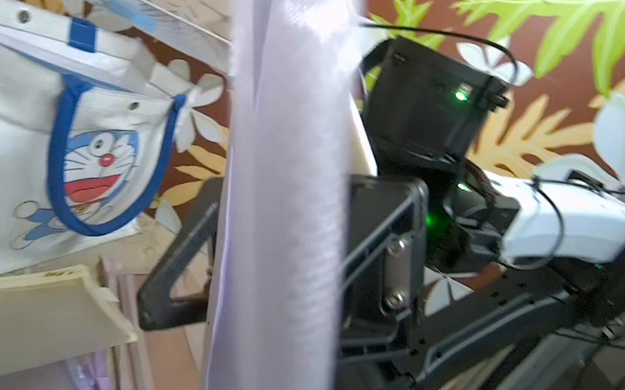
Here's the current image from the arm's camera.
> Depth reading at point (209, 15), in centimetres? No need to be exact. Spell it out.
sixty-five centimetres
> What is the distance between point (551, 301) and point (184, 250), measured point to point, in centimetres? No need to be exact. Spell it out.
forty-one centimetres
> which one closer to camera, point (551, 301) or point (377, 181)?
point (377, 181)
